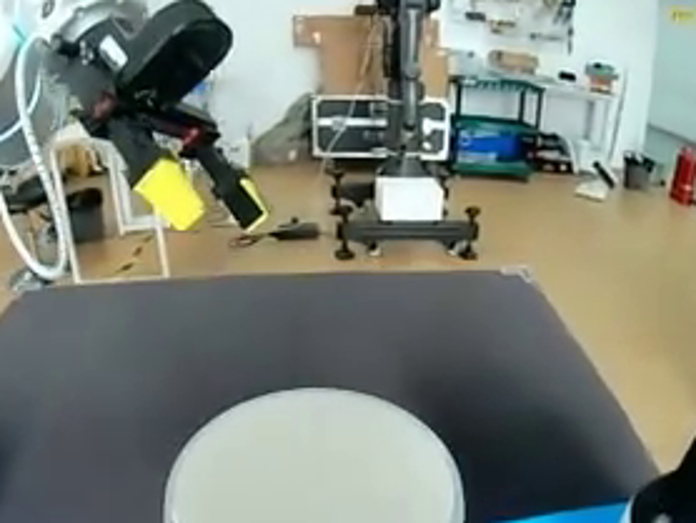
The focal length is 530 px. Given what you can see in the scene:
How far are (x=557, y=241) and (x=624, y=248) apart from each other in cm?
42.3

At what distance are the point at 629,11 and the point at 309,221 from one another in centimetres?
358.3

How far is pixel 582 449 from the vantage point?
1.270ft

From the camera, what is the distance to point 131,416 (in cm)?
41.5

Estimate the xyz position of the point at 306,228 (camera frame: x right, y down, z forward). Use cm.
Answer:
(-21.6, -17.4, 279.5)

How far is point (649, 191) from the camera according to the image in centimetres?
376.7

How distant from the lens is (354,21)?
146.00 inches

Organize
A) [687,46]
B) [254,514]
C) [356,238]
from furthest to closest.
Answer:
[687,46] → [356,238] → [254,514]

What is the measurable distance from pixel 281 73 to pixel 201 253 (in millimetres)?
2085

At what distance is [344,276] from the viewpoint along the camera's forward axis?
65.7cm

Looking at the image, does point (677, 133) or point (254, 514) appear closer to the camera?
point (254, 514)

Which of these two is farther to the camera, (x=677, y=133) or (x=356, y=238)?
(x=677, y=133)

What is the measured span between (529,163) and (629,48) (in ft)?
5.409

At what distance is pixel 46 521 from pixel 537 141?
4273 millimetres

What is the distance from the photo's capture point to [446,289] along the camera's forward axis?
63.3 cm

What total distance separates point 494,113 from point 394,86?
1.955 metres

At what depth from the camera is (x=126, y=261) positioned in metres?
2.478

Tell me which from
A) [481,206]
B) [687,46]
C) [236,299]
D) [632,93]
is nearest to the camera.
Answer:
[236,299]

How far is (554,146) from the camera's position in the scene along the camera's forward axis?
410.8 cm

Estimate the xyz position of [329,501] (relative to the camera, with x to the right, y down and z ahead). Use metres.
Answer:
(-0.002, 0.032, 0.065)

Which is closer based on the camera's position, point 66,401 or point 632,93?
point 66,401

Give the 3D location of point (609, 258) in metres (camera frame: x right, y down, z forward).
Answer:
(1.389, -0.058, 2.594)

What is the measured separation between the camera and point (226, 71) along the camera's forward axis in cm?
397.7
